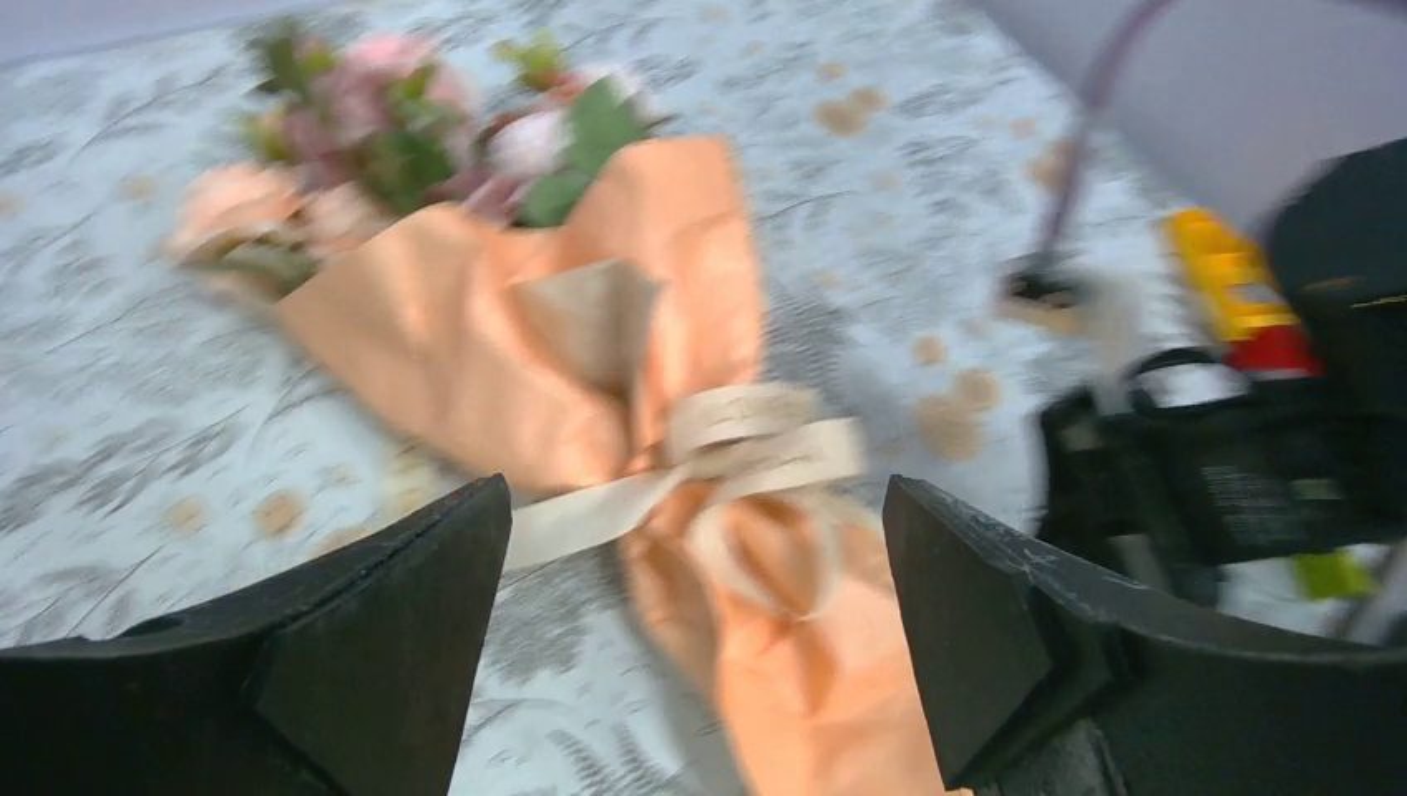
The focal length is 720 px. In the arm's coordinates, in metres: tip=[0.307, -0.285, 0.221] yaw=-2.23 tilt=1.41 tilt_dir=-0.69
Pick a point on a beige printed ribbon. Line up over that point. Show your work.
Beige printed ribbon: at (745, 443)
Going straight down, the gripper lands at: (593, 673)
Offset right in the image ≈ 0.050 m
Offset up in the image ≈ 0.083 m
Image right, in the arm's axes = (cos(yaw), sin(yaw)) = (cos(-2.23), sin(-2.23)) = (-0.612, -0.790)
Image up, in the arm's axes = (-sin(yaw), cos(yaw)) = (0.790, -0.612)
Move = offset right · image right + offset up · image up = 0.050 · (-0.612, -0.790) + 0.083 · (0.790, -0.612) = (0.035, -0.090) m
New position = tip + move = (0.307, -0.285) + (0.035, -0.090) = (0.342, -0.375) m
Length of the move = √(0.035² + (-0.090)²) = 0.097 m
Already lined up (within 0.02 m)? 0.097 ≥ 0.02, so no
